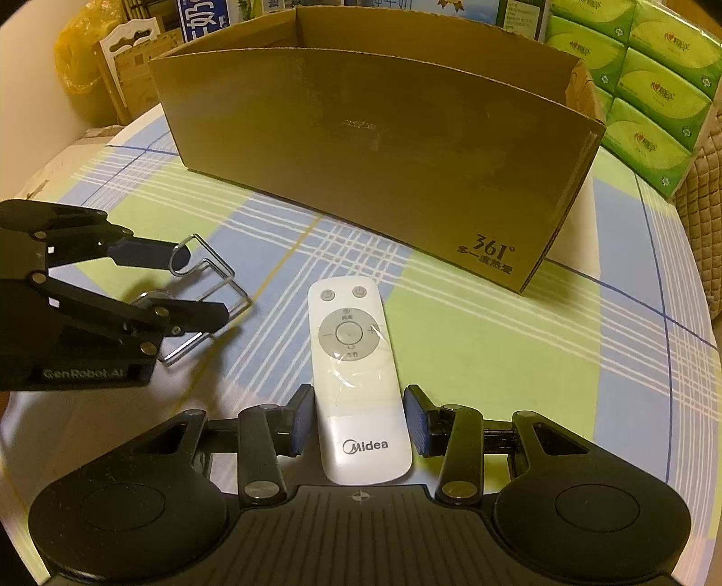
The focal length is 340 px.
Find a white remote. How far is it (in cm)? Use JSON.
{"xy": [359, 408], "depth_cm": 13.6}
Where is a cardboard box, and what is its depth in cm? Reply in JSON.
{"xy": [452, 137], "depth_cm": 14.5}
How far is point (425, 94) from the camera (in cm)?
13.3
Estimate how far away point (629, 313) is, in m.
0.199
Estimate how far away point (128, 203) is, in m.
0.268
